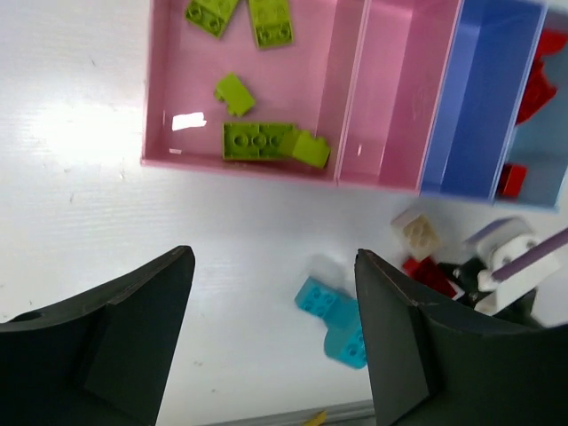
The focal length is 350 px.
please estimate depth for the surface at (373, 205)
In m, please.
Approx. 0.368 m.

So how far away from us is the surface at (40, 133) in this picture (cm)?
Approx. 29.4 cm.

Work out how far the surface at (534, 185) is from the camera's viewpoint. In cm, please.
Approx. 34.7 cm.

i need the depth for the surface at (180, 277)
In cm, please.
Approx. 13.3 cm.

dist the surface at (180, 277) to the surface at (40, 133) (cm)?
Approx. 25.2 cm.

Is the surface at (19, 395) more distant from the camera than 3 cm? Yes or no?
Yes.

